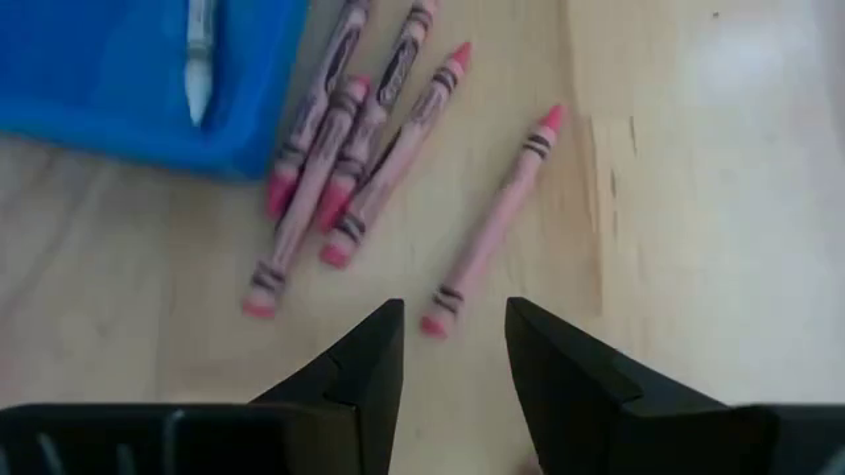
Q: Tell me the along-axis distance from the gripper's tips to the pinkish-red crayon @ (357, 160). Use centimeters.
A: Approx. 4.0 centimeters.
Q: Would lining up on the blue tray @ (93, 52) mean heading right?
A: No
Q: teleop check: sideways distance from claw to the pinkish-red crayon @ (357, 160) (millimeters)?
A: Should be 31 millimeters left.
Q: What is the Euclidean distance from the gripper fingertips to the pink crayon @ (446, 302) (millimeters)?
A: Roughly 22 millimeters.
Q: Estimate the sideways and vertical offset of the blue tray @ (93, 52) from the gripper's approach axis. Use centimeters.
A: You'd move 11.5 centimeters left and 6.4 centimeters up.
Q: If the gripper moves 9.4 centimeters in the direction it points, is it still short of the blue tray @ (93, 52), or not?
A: No
